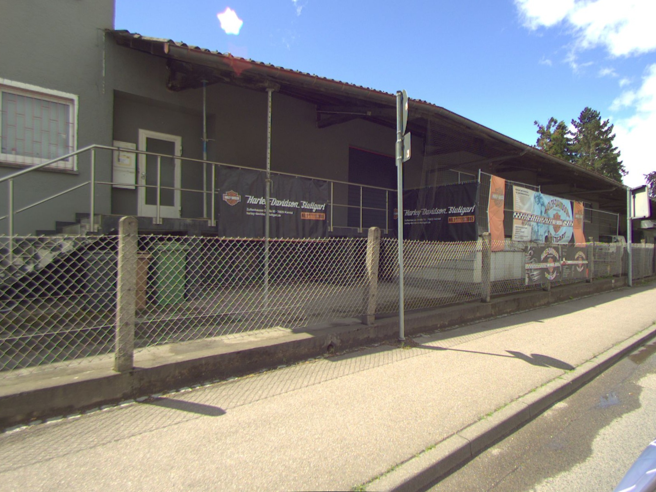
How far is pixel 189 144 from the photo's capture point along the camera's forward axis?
380 inches

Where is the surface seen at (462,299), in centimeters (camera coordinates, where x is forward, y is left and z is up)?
(847, -282, -109)

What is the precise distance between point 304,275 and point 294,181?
3100 millimetres

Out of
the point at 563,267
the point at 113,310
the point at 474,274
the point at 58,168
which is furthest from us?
the point at 563,267

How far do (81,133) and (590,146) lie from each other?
2783 inches

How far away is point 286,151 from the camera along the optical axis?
35.7 ft

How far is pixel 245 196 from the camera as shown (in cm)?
818

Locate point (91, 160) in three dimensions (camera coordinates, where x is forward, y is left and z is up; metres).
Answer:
(7.92, 4.55, 1.58)

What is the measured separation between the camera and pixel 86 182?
20.9 ft

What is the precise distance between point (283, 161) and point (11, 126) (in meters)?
5.64

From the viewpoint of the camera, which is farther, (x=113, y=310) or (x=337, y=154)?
(x=337, y=154)

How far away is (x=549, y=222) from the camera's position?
1176cm

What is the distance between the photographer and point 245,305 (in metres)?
7.16

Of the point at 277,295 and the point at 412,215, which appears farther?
the point at 412,215

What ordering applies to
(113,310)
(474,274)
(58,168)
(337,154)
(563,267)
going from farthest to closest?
1. (337,154)
2. (563,267)
3. (474,274)
4. (58,168)
5. (113,310)

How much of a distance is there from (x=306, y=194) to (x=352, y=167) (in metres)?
4.04

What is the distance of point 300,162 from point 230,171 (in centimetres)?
346

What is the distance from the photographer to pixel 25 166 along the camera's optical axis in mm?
7238

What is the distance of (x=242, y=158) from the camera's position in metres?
10.0

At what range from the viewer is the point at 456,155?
16.1m

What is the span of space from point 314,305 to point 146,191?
19.4ft

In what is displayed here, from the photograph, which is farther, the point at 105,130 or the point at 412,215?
the point at 412,215

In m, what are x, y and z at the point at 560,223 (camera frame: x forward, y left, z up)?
(12.35, -7.16, 0.66)
